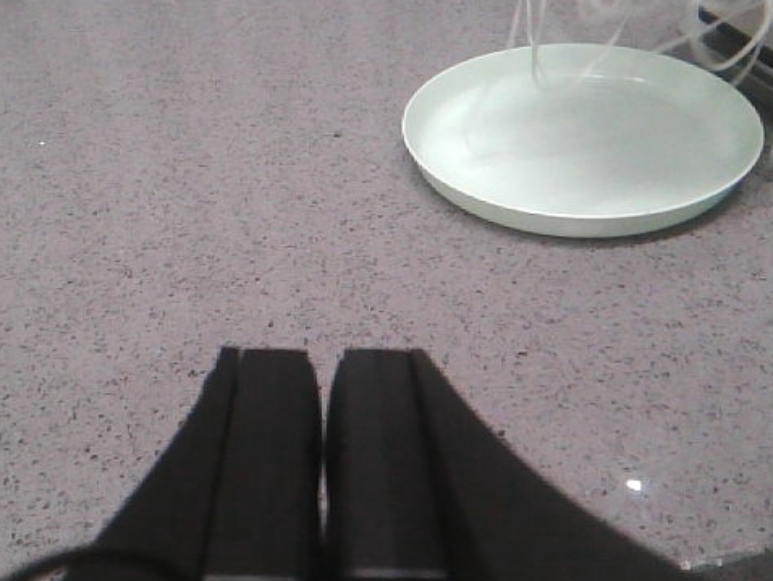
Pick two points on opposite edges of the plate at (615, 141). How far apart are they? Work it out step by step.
Real size ≈ 17.8 cm
Opposite edges: (405, 140), (762, 140)
Size in pixels = 762 − 405 = 357 px
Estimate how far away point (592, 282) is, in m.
0.356
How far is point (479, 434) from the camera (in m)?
0.088
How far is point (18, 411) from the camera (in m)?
0.329
